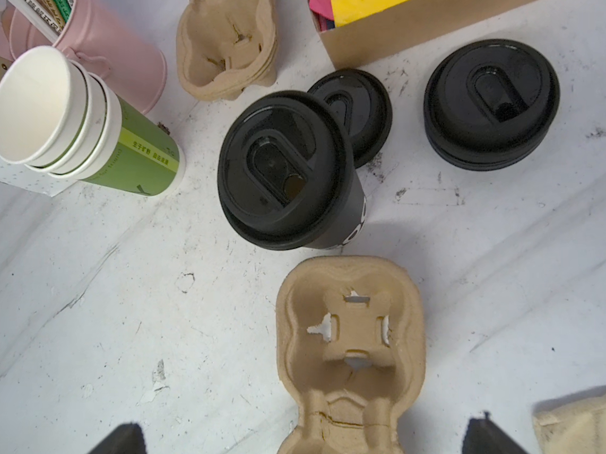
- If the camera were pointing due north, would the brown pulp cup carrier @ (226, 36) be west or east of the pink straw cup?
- East.
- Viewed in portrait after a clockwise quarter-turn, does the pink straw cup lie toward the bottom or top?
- Top.
